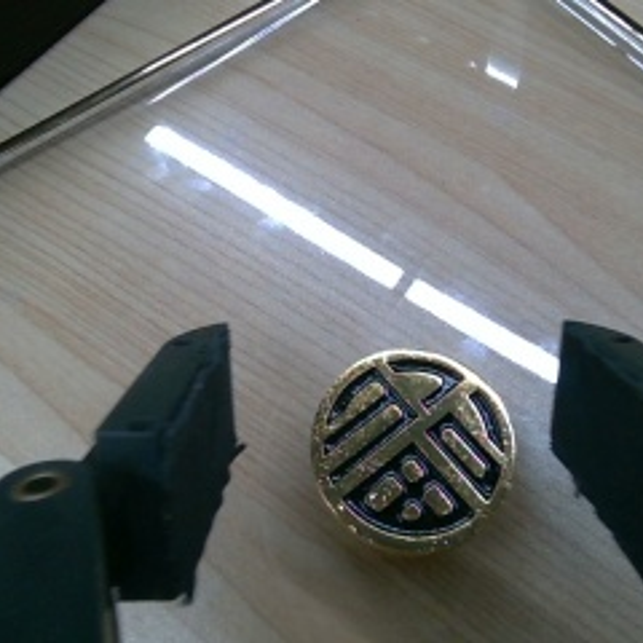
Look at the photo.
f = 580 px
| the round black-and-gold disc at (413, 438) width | 3.8cm. |
